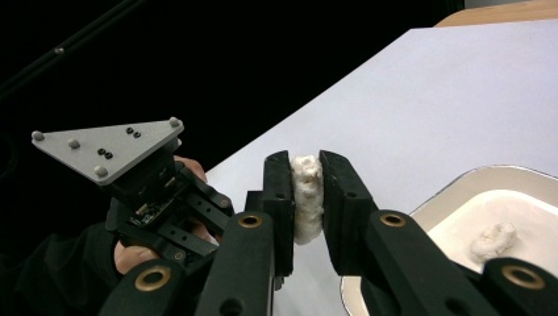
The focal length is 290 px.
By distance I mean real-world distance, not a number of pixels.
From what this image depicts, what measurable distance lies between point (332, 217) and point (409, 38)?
1.706 ft

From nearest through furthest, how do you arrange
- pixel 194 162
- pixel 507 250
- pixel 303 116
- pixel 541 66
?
pixel 507 250
pixel 194 162
pixel 541 66
pixel 303 116

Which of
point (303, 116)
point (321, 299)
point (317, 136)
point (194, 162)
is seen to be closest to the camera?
point (321, 299)

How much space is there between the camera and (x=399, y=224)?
6.6 cm

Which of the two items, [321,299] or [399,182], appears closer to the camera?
[321,299]

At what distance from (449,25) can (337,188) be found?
1.829 ft

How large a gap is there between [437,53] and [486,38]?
0.057 metres

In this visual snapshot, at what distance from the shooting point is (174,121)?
184mm

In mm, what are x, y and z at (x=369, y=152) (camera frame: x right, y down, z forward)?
(101, -6, 318)

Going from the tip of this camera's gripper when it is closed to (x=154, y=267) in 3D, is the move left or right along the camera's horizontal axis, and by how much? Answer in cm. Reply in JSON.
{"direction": "left", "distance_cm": 3.4}

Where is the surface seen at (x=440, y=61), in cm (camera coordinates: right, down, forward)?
(22.0, -13.1, 38.7)

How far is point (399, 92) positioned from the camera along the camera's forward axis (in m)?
0.379

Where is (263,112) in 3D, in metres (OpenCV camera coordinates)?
(-0.061, -0.188, 1.194)

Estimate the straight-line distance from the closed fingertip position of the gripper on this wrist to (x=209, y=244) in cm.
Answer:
11.1

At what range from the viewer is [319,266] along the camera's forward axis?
235mm

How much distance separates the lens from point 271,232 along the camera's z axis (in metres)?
0.064

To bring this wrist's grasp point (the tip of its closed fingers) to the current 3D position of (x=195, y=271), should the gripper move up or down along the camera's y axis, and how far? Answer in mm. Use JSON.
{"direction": "down", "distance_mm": 18}

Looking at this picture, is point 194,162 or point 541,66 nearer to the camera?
point 194,162

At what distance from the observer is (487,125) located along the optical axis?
25.7 cm

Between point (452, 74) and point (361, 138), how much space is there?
13.8 cm

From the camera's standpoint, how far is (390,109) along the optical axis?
0.360m

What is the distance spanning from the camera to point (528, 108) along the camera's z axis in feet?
0.810

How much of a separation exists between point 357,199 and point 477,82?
323mm

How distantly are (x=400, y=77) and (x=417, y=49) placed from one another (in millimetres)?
81

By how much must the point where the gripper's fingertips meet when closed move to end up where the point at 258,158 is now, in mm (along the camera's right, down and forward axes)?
(-40, -5, 334)

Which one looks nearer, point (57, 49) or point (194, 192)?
point (194, 192)

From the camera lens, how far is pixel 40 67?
96.9 cm
